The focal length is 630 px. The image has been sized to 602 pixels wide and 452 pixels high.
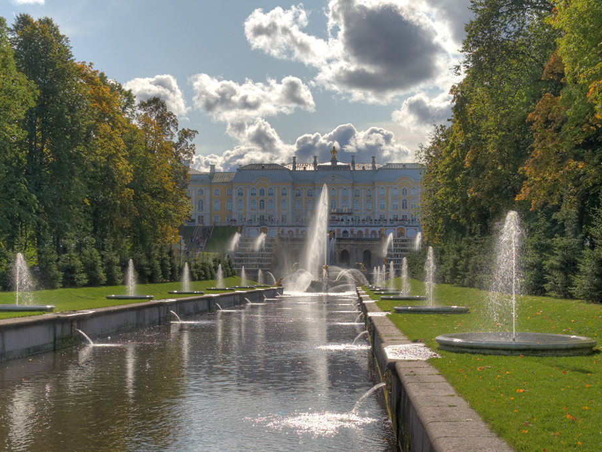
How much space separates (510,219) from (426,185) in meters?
17.6

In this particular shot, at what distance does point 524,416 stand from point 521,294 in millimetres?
16908

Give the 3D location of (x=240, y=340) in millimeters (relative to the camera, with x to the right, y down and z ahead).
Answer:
(-1402, 2657, 14564)

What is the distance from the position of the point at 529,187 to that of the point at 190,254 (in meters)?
40.4

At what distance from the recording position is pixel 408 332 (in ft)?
35.8

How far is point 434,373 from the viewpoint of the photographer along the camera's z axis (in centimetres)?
651

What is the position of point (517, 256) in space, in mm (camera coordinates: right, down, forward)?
(7834, 1089, 22932)

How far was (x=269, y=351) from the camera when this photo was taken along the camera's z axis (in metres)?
12.7

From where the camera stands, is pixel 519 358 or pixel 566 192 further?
pixel 566 192

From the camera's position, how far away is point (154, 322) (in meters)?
18.4

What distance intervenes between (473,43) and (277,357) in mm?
16814

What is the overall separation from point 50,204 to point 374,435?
73.9 ft

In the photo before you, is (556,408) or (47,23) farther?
(47,23)

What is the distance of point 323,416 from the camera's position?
7216 mm

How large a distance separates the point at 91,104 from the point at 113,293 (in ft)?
30.7

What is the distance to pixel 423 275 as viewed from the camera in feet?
137

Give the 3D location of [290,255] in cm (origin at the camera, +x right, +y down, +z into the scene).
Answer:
(-128, 366, 7843)

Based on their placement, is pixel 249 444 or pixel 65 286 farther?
pixel 65 286

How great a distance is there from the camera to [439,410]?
484 cm

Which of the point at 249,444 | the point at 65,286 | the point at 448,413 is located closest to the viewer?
the point at 448,413

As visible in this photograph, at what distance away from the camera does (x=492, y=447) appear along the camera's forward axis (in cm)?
386

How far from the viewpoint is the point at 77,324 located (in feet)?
45.1

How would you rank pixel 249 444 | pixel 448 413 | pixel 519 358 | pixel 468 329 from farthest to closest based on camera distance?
1. pixel 468 329
2. pixel 519 358
3. pixel 249 444
4. pixel 448 413
